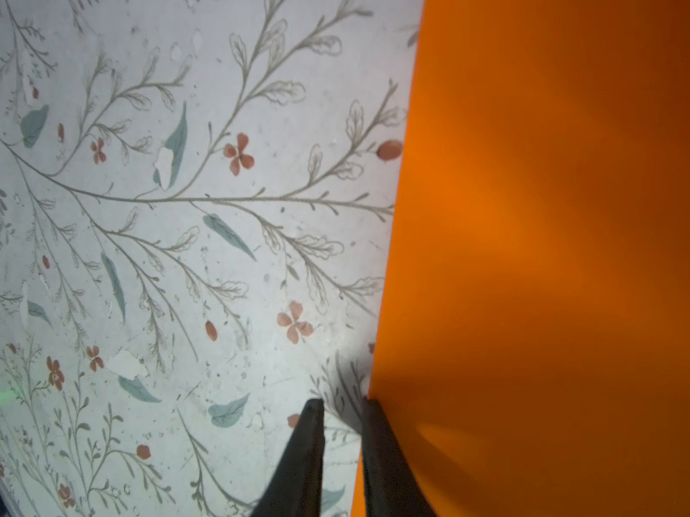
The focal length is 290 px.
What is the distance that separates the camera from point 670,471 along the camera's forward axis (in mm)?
68

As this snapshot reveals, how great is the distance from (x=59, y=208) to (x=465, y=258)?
0.20 m

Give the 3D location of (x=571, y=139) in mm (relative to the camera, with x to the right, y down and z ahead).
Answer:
(52, -26, 66)

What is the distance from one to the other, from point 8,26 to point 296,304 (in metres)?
0.22

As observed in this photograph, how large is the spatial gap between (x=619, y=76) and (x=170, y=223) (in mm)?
151

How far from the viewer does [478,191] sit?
0.07 metres

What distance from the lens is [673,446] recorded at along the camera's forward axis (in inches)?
2.63

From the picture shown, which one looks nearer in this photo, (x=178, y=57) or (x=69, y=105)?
(x=178, y=57)

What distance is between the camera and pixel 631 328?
66 mm

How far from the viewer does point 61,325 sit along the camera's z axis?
0.17 metres

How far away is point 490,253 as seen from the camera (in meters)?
0.07

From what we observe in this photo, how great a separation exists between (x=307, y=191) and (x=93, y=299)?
0.455 feet

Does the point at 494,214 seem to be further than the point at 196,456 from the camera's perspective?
No

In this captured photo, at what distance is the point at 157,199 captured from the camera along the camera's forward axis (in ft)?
0.42

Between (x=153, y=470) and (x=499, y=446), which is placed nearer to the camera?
(x=499, y=446)

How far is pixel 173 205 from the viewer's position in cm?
12.4

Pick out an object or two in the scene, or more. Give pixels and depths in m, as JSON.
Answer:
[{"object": "paper", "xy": [581, 269], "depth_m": 0.068}]

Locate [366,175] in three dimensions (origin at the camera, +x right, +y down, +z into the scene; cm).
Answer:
(0.7, -2.4, 9.0)
